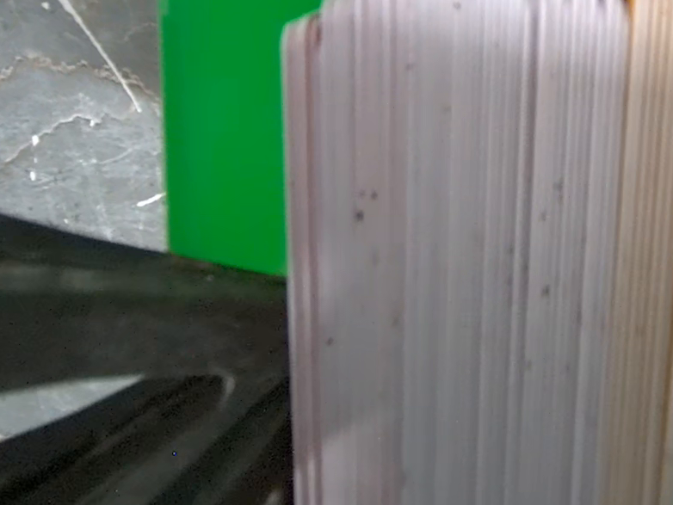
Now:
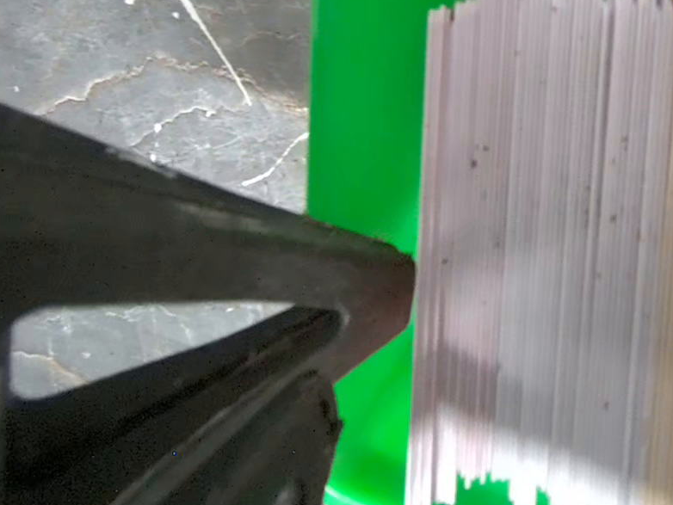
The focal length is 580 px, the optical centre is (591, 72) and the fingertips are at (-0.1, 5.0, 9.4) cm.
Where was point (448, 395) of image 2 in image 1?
out of view
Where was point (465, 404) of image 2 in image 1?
out of view
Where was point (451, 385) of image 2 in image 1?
[343, 501]
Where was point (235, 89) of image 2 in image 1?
[121, 94]
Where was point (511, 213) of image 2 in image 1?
[410, 283]
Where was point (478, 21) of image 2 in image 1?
[354, 22]
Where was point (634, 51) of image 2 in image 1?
[568, 64]
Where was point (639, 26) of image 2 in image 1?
[574, 28]
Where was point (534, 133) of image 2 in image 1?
[437, 177]
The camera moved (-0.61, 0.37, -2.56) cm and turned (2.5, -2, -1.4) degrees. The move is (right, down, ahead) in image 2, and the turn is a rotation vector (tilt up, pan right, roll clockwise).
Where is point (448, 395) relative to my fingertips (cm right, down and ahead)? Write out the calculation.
Match in image 1: out of view, so can't triangulate
Depth ≈ 9.9 cm
Right of the camera ≈ -2.4 cm
Down from the camera ≈ 5.2 cm
Offset = (right, down, depth) - fingertips = (-2.4, 5.2, 9.9) - (-0.1, 5.0, 9.4) = (-2.3, 0.2, 0.5) cm
Between the fingers? maybe
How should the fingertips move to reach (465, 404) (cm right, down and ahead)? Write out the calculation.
Match in image 1: out of view, so can't triangulate
Depth ≈ 9.9 cm
Right of the camera ≈ -2.1 cm
Down from the camera ≈ 5.3 cm
Offset = (right, down, depth) - fingertips = (-2.1, 5.3, 9.9) - (-0.1, 5.0, 9.4) = (-2.0, 0.3, 0.5) cm
Between the fingers? maybe
